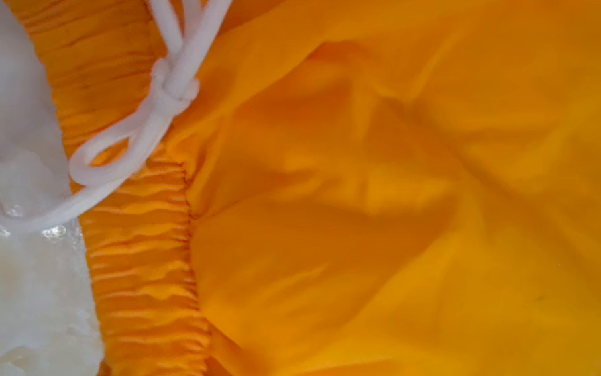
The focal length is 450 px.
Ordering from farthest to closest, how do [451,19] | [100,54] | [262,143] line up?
1. [451,19]
2. [262,143]
3. [100,54]

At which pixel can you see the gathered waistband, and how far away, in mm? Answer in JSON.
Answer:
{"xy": [156, 287], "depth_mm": 147}

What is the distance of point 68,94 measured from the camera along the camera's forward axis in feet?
0.446

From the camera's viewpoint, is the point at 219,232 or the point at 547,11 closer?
the point at 219,232

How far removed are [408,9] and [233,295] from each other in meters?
0.110

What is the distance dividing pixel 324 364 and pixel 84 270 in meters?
0.115

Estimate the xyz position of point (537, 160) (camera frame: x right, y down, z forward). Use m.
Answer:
(0.092, -0.009, 0.210)

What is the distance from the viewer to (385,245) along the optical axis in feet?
0.564

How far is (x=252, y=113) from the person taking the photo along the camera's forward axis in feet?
0.534

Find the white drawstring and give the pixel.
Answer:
(170, 70)

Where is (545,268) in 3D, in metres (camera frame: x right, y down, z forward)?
(0.098, 0.033, 0.210)

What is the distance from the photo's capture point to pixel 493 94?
0.646 ft

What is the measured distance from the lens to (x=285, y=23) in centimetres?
15.6

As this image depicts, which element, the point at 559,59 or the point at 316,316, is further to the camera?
the point at 559,59

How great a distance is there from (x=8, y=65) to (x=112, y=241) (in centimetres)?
7.7

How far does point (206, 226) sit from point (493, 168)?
11.9 cm

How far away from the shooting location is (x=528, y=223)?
8.18 inches

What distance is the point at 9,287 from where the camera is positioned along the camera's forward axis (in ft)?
0.599

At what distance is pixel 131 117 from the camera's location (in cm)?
13.5
